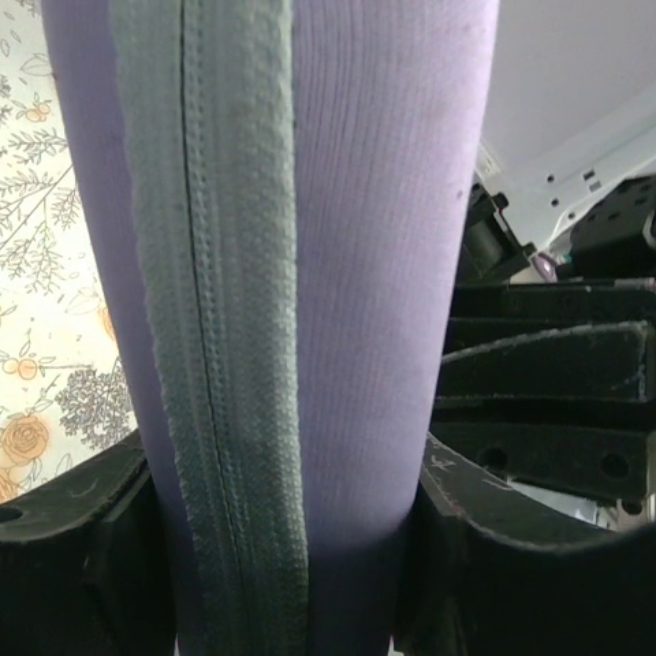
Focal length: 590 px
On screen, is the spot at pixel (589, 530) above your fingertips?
no
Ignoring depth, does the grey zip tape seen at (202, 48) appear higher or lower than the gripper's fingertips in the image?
higher
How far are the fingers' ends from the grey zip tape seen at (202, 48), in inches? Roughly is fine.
4
